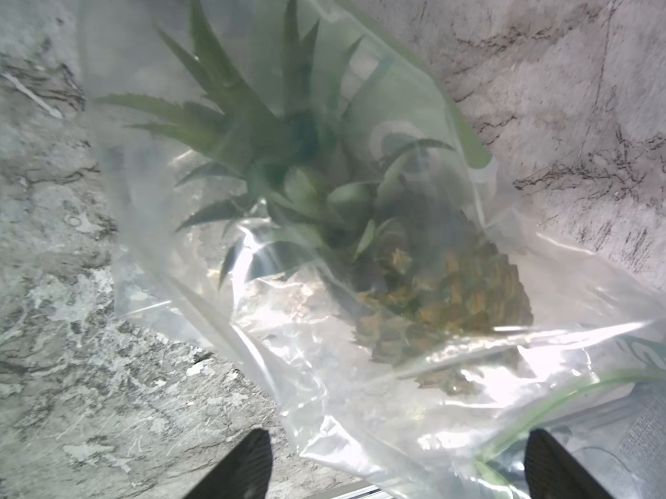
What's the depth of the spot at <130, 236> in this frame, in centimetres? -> Around 19.1 centimetres.
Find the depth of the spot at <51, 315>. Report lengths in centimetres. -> It's 20.1 centimetres away.
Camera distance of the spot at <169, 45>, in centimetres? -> The camera is 16.1 centimetres from the spot at <169, 45>.
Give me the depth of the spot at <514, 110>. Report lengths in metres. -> 0.203 metres, roughly.
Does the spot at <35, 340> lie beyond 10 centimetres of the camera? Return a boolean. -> True
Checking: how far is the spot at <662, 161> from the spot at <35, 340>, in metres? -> I'd say 0.485 metres.
